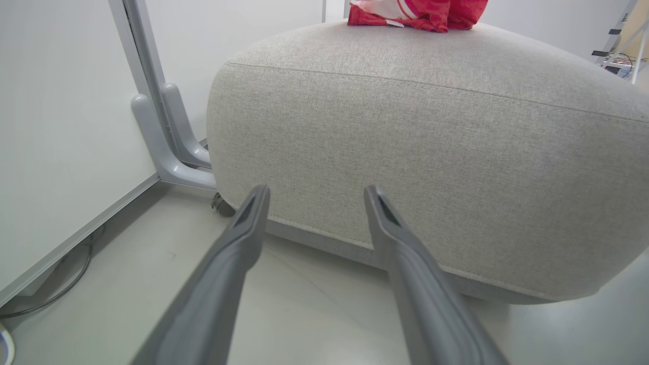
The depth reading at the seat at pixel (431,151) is 0.246 meters.
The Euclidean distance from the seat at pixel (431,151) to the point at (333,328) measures 0.297 meters.
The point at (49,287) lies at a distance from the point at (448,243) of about 0.629 meters.
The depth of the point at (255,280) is 0.428 meters.
